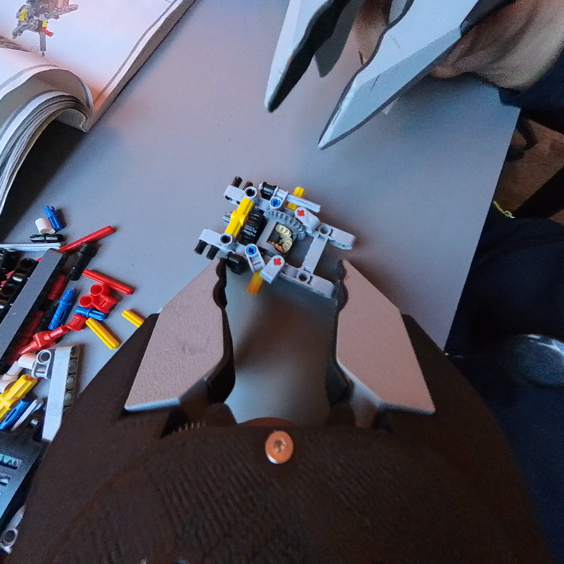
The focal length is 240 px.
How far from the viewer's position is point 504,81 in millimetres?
193

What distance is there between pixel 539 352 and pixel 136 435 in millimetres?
201

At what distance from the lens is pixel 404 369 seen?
7.0 centimetres

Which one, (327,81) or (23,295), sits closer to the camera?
(23,295)

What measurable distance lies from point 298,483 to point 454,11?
0.162m

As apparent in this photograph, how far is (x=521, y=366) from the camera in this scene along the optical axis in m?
0.142

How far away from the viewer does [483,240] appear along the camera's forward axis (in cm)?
26.8

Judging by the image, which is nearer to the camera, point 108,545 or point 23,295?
point 108,545

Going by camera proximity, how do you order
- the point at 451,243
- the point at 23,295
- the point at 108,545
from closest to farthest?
the point at 108,545 → the point at 23,295 → the point at 451,243

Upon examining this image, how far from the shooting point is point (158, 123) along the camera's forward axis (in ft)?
0.583

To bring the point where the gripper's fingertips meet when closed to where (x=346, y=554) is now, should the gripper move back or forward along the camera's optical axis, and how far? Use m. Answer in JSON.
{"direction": "back", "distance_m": 0.115}

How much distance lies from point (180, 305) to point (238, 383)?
68mm

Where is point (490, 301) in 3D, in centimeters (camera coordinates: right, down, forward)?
(15.5, 1.5, 17.6)

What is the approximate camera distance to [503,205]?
0.994m

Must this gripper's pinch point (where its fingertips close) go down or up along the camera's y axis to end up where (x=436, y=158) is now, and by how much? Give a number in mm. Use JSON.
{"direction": "up", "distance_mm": 81}

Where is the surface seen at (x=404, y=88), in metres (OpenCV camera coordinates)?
(0.055, -0.086, 0.105)

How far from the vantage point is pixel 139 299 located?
0.146 metres

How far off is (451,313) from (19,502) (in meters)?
0.254

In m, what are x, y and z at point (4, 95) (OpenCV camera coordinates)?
(-0.154, -0.104, 0.132)

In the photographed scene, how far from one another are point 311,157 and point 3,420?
0.241m

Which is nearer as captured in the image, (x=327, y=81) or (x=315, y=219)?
(x=315, y=219)

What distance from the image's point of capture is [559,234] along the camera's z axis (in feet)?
0.751

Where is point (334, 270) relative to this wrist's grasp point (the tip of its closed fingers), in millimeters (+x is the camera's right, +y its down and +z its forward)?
(35, 7, 5)

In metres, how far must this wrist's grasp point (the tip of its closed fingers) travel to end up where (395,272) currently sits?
0.078

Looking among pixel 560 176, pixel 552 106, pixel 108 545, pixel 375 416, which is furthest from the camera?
pixel 560 176

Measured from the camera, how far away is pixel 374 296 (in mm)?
99

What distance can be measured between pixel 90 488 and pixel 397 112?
266 millimetres
